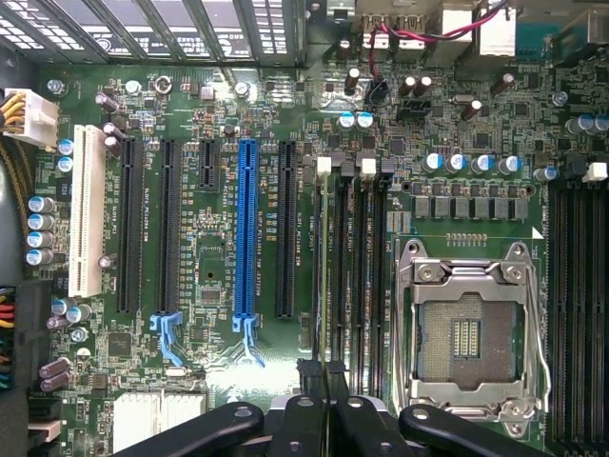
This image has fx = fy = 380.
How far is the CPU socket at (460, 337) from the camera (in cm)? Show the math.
Real size ~ 7.8 cm
Edges: (392, 335), (542, 341)
Apparent size = sqrt((542 - 392)**2 + (341 - 335)**2) = 150 px
Distance from the camera = focal length * real size / apparent size = 380 * 7.8 / 150 = 19.8 cm
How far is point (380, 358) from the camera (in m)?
0.197
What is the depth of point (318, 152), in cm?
20.1
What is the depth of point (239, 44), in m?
0.180
